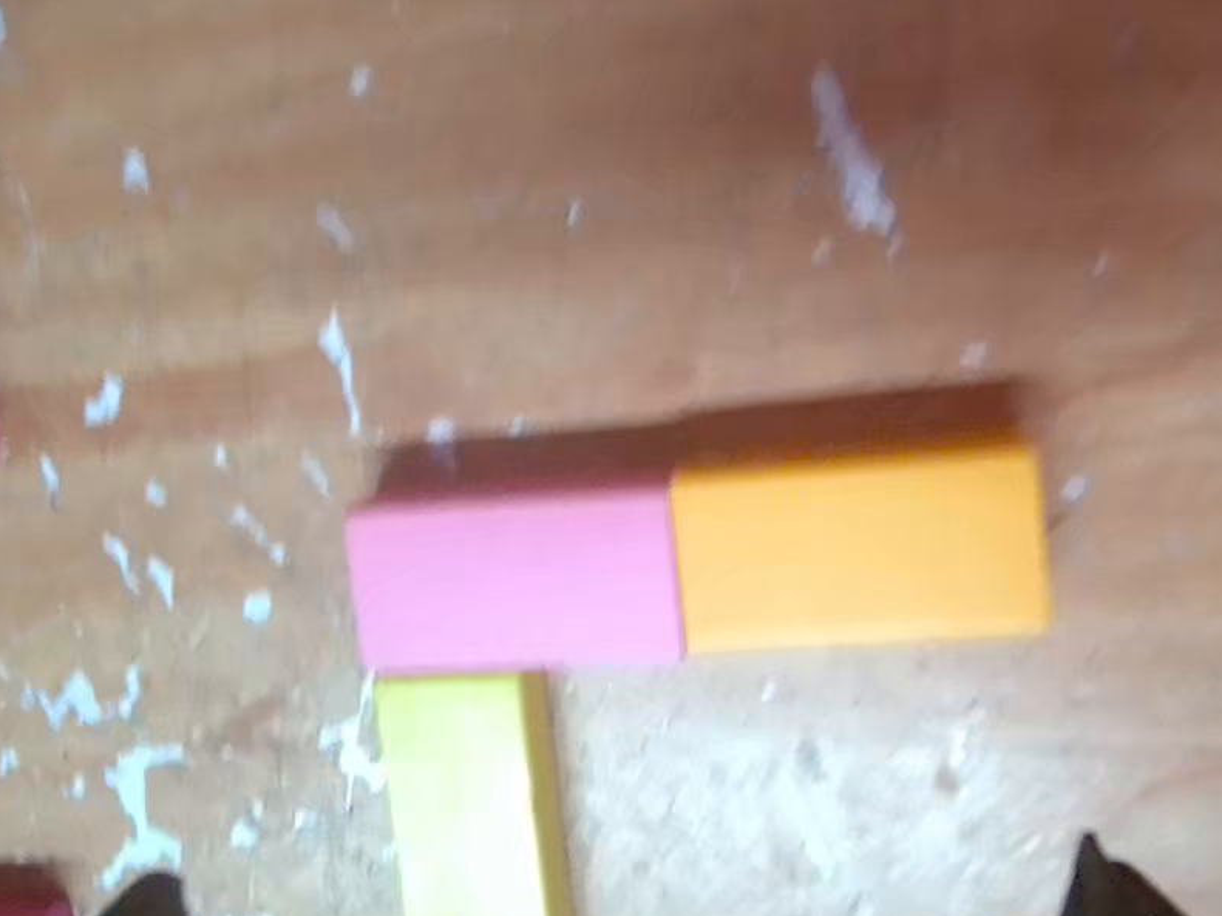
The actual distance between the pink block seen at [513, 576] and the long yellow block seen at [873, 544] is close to 0.063 m.
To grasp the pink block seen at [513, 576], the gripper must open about 0.030 m.
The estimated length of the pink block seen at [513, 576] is 0.059 m.
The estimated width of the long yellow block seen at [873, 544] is 0.030 m.
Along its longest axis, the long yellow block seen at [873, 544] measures 0.061 m.
